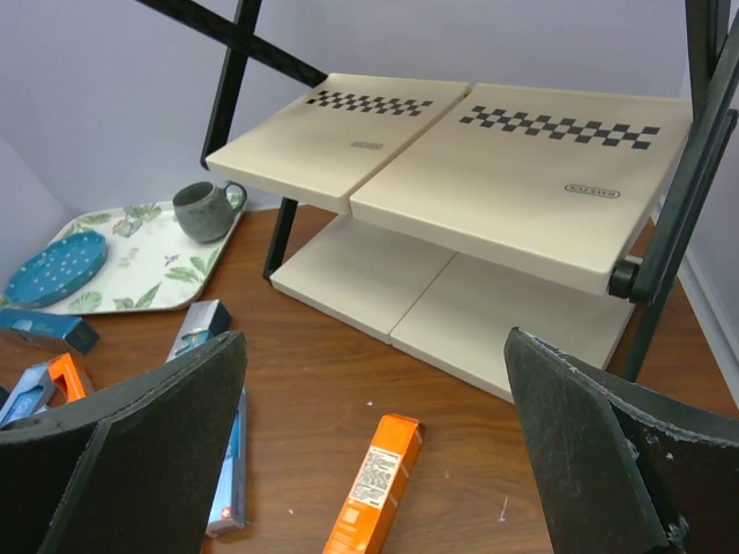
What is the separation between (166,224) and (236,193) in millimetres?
182

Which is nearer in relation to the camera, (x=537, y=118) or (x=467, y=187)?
(x=467, y=187)

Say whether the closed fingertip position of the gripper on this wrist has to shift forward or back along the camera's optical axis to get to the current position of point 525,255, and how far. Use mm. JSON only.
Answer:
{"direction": "forward", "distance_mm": 178}

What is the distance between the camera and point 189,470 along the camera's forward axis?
106 millimetres

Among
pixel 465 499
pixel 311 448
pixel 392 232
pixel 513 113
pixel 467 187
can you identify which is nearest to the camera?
pixel 467 187

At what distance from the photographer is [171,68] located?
74.7 cm

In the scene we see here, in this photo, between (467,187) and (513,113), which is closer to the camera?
(467,187)

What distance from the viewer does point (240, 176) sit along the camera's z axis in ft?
1.68

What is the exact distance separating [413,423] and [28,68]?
882 mm

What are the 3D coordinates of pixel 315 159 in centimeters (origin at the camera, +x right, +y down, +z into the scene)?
(-6.7, -13.3, 48.5)

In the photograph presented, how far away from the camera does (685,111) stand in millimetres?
398

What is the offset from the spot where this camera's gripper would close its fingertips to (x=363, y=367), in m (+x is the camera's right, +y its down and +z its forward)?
(-0.018, 0.087, 0.421)

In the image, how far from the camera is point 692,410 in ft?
0.26

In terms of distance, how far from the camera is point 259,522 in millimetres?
465

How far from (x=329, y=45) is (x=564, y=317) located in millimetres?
514

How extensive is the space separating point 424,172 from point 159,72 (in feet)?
1.92

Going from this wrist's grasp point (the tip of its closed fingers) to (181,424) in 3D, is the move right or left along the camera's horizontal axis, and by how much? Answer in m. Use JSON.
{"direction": "left", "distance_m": 0.043}

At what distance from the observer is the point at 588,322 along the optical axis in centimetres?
50.9

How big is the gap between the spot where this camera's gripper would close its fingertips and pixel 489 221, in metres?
0.24

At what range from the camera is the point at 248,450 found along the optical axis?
1.721 feet

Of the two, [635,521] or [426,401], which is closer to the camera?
[635,521]

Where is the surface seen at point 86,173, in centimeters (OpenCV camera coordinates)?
(-60.8, -23.0, 93.3)

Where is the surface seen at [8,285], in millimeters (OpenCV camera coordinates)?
(-704, 3, 853)

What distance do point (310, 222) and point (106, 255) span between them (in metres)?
0.41

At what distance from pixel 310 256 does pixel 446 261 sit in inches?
8.37

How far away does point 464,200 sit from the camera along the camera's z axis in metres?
0.38

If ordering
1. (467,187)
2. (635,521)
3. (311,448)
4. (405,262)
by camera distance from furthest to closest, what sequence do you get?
(405,262)
(311,448)
(467,187)
(635,521)
